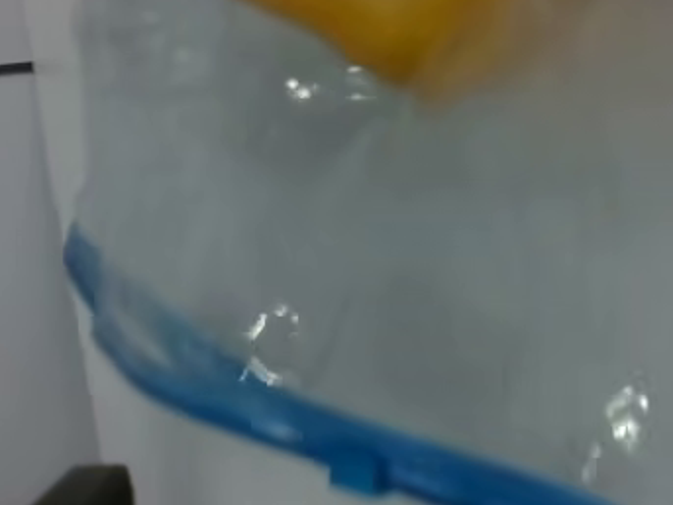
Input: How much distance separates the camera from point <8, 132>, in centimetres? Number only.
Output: 74.8
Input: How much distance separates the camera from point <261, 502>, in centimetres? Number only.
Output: 46.4
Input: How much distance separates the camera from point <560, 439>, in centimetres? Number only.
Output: 27.1
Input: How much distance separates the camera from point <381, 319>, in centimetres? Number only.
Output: 33.6
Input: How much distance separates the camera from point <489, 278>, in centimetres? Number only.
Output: 28.3
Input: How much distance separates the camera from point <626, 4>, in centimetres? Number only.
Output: 22.5
